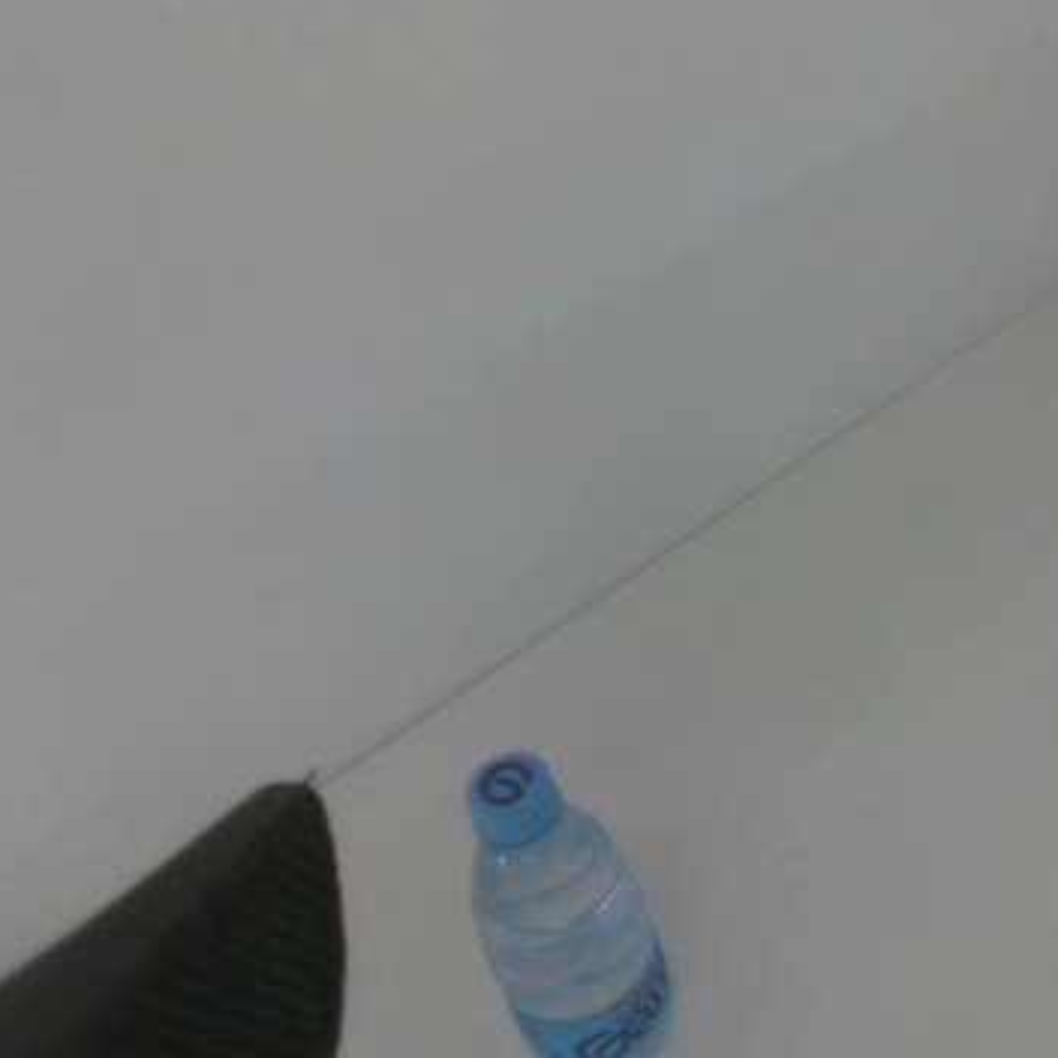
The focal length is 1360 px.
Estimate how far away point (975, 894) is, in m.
0.591
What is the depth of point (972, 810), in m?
0.622
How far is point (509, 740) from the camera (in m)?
0.706
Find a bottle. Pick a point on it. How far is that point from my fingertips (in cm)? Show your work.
Where the fingertips would meet: at (769, 850), depth ≈ 11.9 cm
Bottle: at (563, 912), depth ≈ 48.8 cm
Forward = object depth - fingertip depth = 48.8 - 11.9 = 36.9 cm
Right of the fingertips ≈ -6.2 cm
Down from the fingertips ≈ 11.1 cm
Total distance = √(forward² + right² + down²) = √(36.9² + (-6.2)² + 11.1²) = 39.0 cm
